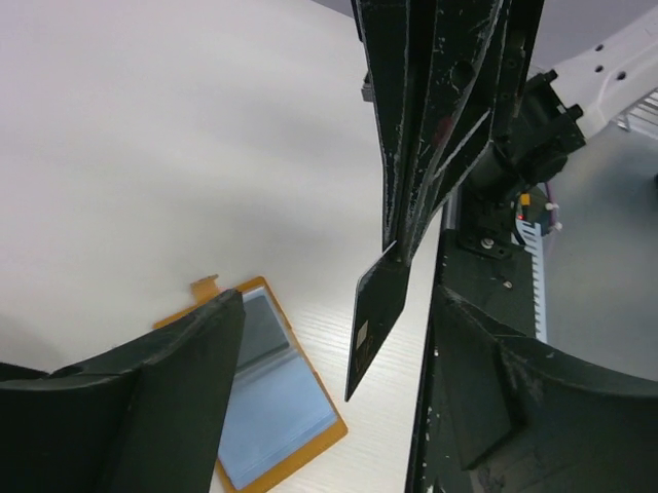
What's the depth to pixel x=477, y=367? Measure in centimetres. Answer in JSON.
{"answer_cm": 10.0}
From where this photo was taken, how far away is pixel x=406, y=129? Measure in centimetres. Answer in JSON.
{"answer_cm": 15.7}
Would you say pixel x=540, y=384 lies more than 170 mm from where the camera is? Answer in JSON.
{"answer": false}
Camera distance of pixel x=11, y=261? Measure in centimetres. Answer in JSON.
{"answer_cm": 32.8}
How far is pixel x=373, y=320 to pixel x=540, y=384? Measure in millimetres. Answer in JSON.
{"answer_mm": 93}
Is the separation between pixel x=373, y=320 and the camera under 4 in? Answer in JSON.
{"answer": false}
